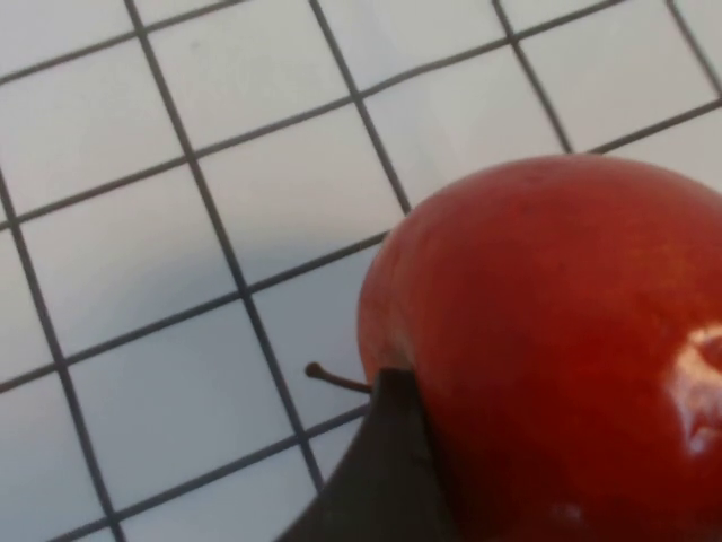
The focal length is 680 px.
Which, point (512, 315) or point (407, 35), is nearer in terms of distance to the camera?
point (512, 315)

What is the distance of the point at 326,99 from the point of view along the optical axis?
0.627ft

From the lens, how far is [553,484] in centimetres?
8.4

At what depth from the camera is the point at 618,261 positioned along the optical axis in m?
0.087

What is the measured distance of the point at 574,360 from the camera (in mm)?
84

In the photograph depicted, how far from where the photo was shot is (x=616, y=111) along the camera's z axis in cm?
18.9

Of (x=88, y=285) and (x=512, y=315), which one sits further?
(x=88, y=285)

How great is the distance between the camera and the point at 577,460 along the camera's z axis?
0.082 metres

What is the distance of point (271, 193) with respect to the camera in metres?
0.186

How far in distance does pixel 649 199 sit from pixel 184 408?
4.99 inches

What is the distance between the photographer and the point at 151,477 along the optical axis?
0.173m

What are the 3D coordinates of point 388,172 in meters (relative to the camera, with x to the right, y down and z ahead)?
(0.009, -0.029, 0.187)

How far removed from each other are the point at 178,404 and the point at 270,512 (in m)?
0.036

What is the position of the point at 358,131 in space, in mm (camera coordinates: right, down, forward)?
(0, -41, 189)

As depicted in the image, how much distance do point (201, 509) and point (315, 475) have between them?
29mm

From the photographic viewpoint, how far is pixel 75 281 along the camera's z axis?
0.602 ft

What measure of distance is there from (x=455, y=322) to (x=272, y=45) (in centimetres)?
12.9

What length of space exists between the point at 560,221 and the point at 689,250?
1.6 centimetres

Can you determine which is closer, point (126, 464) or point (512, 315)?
point (512, 315)

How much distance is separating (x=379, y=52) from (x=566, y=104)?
2.13 inches

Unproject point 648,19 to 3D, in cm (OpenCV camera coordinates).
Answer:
(8.3, -7.4, 19.6)
